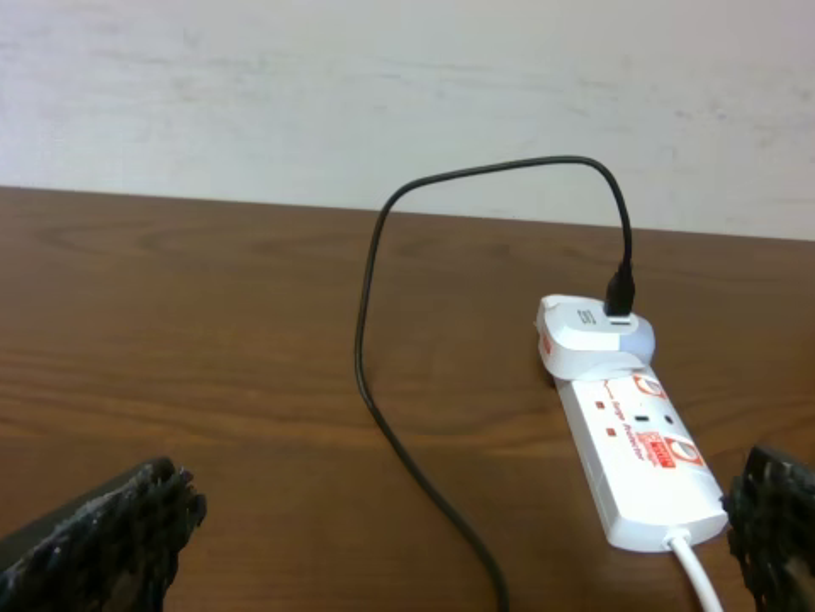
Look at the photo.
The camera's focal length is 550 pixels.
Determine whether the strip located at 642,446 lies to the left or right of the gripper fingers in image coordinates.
right
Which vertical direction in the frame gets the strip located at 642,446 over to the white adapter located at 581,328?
up
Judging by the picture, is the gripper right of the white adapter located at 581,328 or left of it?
left
